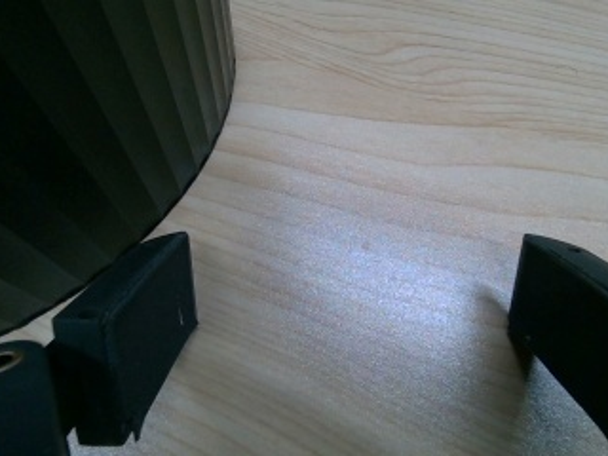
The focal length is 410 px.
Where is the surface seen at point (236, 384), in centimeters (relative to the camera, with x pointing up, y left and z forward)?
(-3.6, 1.5, 9.5)

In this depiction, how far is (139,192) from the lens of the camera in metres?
0.101

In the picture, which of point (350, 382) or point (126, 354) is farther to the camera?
point (350, 382)

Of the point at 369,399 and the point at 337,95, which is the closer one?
the point at 369,399

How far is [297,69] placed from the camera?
0.473 ft

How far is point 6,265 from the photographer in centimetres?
8.3

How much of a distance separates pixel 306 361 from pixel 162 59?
0.074 m

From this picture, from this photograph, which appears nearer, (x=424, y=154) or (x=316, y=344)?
(x=316, y=344)

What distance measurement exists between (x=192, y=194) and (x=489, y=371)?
0.296 ft

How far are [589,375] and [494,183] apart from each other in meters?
0.065

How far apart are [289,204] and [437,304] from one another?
0.048m

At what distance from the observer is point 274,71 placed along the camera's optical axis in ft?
0.473

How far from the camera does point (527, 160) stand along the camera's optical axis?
123 mm

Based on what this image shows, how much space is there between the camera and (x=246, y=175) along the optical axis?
12.3cm

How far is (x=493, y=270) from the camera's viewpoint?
4.20 inches

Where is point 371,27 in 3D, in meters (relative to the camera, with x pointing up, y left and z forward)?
(0.076, -0.026, 0.155)

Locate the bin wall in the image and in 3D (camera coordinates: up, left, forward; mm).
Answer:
(57,143), at (15, 44, 74)

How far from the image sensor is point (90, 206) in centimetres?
9.0
